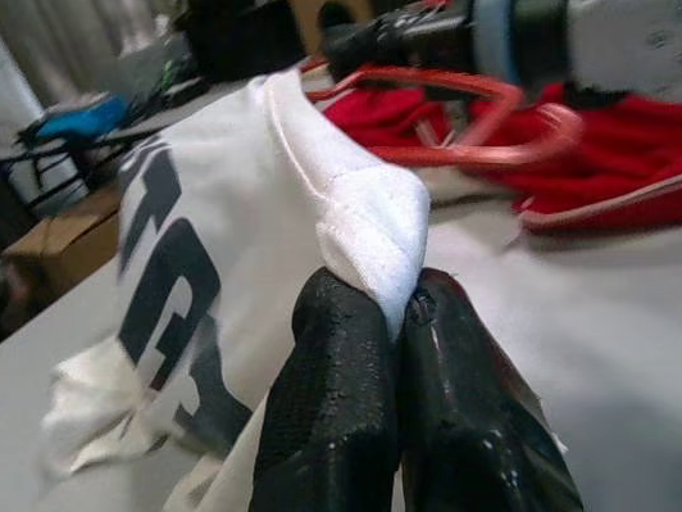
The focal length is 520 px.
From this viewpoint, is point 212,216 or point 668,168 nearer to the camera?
point 212,216

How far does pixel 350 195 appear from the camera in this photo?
90 mm

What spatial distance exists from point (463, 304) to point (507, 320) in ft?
0.893

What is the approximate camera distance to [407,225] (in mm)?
85

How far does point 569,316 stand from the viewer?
12.37 inches

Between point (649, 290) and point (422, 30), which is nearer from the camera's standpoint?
point (422, 30)

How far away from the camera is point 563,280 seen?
341 mm

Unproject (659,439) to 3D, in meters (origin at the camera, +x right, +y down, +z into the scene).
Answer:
(0.143, 0.082, 0.236)

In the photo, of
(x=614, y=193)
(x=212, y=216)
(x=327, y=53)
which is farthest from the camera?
(x=614, y=193)

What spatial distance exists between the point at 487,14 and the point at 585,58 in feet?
0.135

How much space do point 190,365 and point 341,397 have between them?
18.3 centimetres

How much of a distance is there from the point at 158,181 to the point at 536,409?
0.219 meters

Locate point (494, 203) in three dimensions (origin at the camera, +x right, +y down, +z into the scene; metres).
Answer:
(0.130, -0.045, 0.446)

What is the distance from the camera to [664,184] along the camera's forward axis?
32.9 cm

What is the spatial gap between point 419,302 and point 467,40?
173 millimetres

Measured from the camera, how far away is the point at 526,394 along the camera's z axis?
6.4 cm

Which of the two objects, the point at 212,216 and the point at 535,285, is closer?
the point at 212,216

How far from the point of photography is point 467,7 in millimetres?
212

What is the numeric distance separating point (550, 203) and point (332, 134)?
317 mm

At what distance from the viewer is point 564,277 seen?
0.343 meters

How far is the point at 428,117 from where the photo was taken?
48.1cm

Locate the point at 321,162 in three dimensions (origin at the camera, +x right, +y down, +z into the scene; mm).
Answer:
(-4, -19, 107)

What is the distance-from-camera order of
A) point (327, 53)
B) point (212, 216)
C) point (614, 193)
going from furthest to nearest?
point (614, 193), point (327, 53), point (212, 216)
